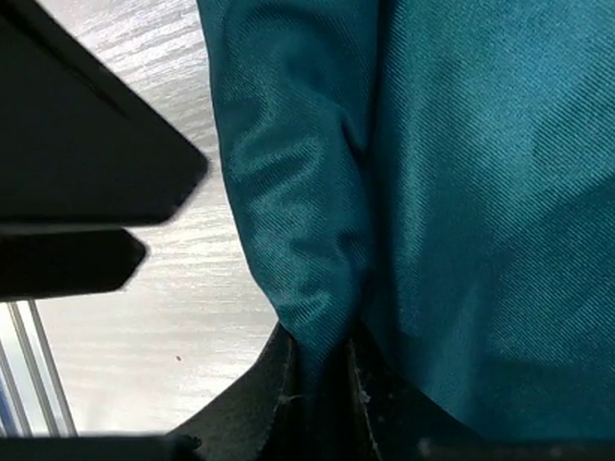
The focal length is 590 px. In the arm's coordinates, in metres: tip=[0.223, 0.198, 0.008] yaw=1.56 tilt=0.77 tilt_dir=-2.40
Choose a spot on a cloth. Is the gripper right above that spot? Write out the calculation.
Cloth: at (516, 115)
Where the gripper would land: (336, 326)
Offset right in the image ≈ 0.042 m
Offset up in the image ≈ 0.055 m
Image right, in the arm's axes = (cos(yaw), sin(yaw)) = (cos(1.56), sin(1.56)) = (0.011, 1.000)
Image up, in the arm's axes = (-sin(yaw), cos(yaw)) = (-1.000, 0.011)
Move = offset right × image right + offset up × image up = 0.042 × (0.011, 1.000) + 0.055 × (-1.000, 0.011) = (-0.055, 0.043) m
Target = tip + move = (0.223, 0.198) + (-0.055, 0.043) = (0.168, 0.241) m
Distance to move = √((-0.055)² + 0.043²) = 0.070 m
Lined up (within 0.02 m)? 0.070 ≥ 0.02, so no
